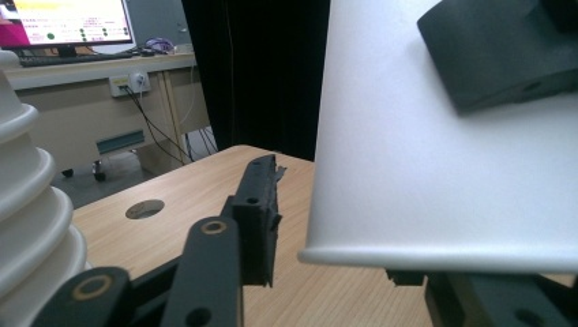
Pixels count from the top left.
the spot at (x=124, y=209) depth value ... 0.402 metres.
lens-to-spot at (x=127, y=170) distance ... 1.937 metres.
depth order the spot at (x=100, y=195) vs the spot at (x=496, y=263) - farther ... The spot at (x=100, y=195).
